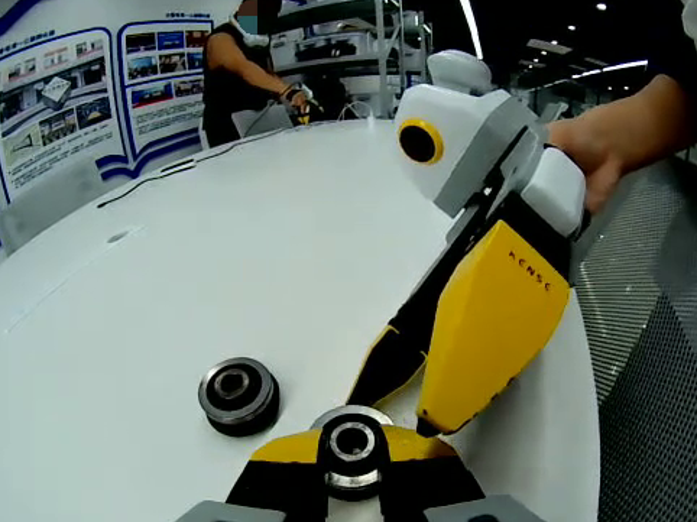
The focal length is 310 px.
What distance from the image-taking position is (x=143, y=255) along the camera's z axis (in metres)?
0.32

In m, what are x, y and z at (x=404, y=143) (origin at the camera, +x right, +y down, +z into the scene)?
(0.030, -0.065, 0.158)

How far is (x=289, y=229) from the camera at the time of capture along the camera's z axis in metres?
0.34

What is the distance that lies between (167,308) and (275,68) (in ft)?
8.81

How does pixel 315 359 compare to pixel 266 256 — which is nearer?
pixel 315 359

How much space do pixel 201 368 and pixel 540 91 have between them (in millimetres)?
7517

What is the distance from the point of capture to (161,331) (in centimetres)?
20.2

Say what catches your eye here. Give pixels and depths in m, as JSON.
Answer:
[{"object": "small wheel", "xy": [353, 450], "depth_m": 0.111}]

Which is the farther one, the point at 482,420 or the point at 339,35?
the point at 339,35

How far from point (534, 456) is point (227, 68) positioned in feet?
5.16

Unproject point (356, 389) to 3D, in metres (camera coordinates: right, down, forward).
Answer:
(0.004, 0.060, 0.135)

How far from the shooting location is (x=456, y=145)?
13.9 centimetres

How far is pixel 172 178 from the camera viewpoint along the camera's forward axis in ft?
2.38

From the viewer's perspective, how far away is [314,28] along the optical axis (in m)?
3.02

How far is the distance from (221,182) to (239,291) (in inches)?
16.31

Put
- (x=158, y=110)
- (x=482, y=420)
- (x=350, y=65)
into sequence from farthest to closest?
1. (x=350, y=65)
2. (x=158, y=110)
3. (x=482, y=420)

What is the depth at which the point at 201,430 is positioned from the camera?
0.13 metres

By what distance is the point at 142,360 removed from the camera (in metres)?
0.17
